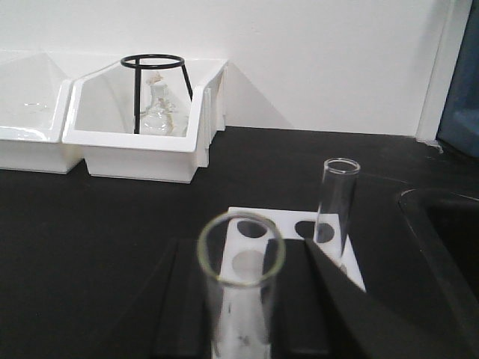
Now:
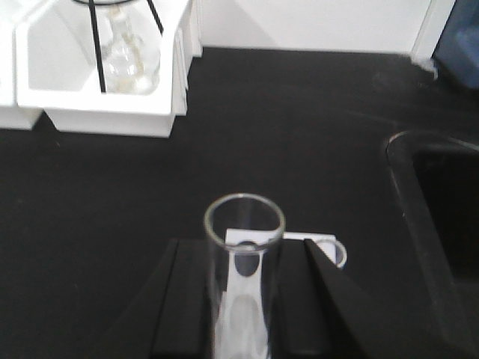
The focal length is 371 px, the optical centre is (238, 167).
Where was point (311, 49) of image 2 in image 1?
[323, 131]
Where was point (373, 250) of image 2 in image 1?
[392, 277]
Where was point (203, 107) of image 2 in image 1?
[223, 164]
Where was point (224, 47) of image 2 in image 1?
[244, 127]
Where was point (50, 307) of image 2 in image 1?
[55, 305]
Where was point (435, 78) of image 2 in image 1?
[440, 152]
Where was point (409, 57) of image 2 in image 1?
[414, 138]
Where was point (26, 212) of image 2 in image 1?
[48, 230]
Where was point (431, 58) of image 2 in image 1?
[435, 139]
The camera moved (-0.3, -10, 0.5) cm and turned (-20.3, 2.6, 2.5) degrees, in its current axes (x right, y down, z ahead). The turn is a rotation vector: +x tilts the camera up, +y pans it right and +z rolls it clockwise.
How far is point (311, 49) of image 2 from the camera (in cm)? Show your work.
Same point in image 1: (323, 131)
Lens distortion: small
Without the rotation = (323, 131) rotated by (20.3, -2.6, -2.5) degrees = (309, -15)
Disparity in y = -15 - 49 = -64 px
Pixels from centre = -15 - 167 = -182 px
Depth = (focal length * move down - pixels from centre * move ahead) / disparity = (371 * (-10) - (-182) * 0.5) / (-64) = (-3710 - (-91)) / (-64) = -3619 / (-64) = 56.5 cm
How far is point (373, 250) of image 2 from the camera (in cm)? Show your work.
Same point in image 1: (392, 277)
Lens distortion: small
Without the rotation = (392, 277) rotated by (20.3, -2.6, -2.5) degrees = (369, 136)
Disparity in y = 136 - 250 = -114 px
Pixels from centre = 136 - 167 = -31 px
Depth = (focal length * move down - pixels from centre * move ahead) / disparity = (371 * (-10) - (-31) * 0.5) / (-114) = (-3710 - (-15.5)) / (-114) = -3694.5 / (-114) = 32.4 cm
